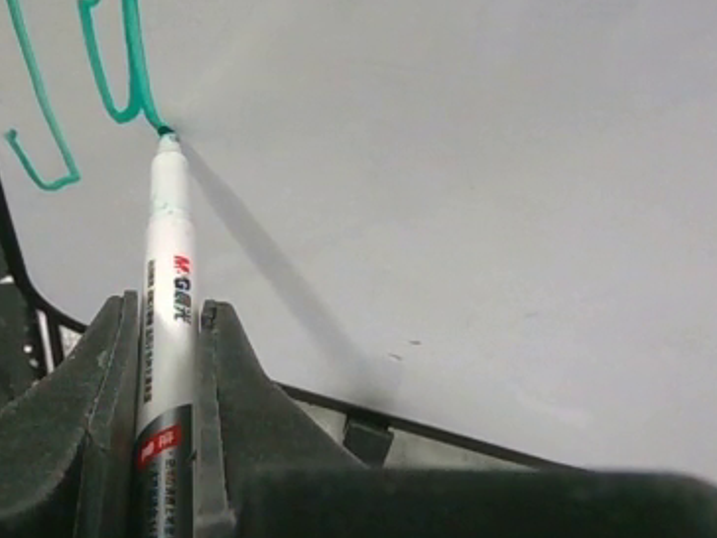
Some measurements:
(1) Pick the farther one: the spot at pixel (x=564, y=10) or the spot at pixel (x=197, y=174). Reply in plain English.
Solution: The spot at pixel (x=197, y=174) is the farther one.
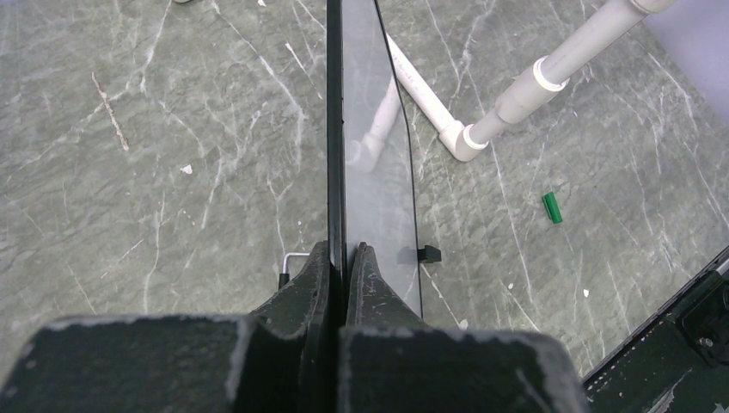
(2) Pick the farther one: the spot at pixel (x=592, y=110) or the spot at pixel (x=168, y=46). Reply in plain English.
Solution: The spot at pixel (x=592, y=110) is the farther one.
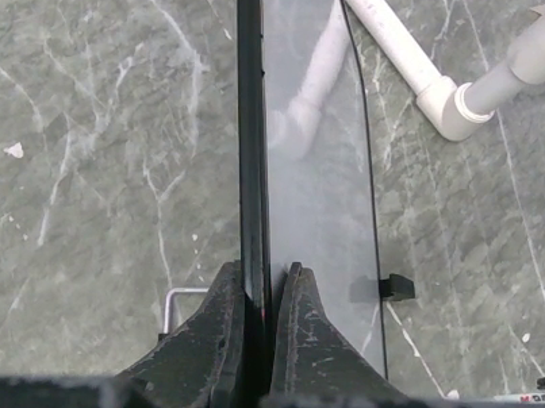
(3) Pick the farther one: the spot at pixel (x=279, y=83) or the spot at pixel (x=131, y=272). Reply in plain English.
Solution: The spot at pixel (x=131, y=272) is the farther one.
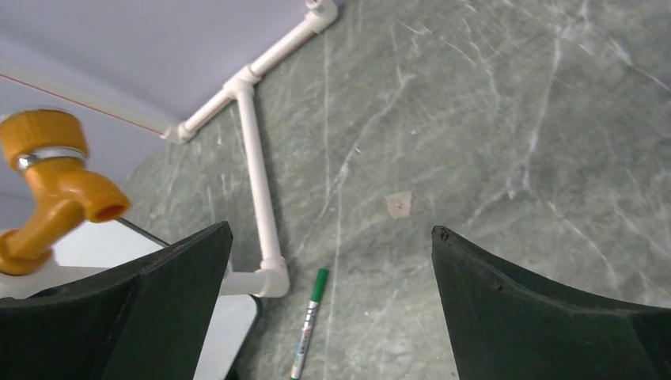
(4) Pick the farther one: the spot at pixel (x=422, y=124) or the spot at pixel (x=589, y=203). Reply in plain English.
Solution: The spot at pixel (x=422, y=124) is the farther one.
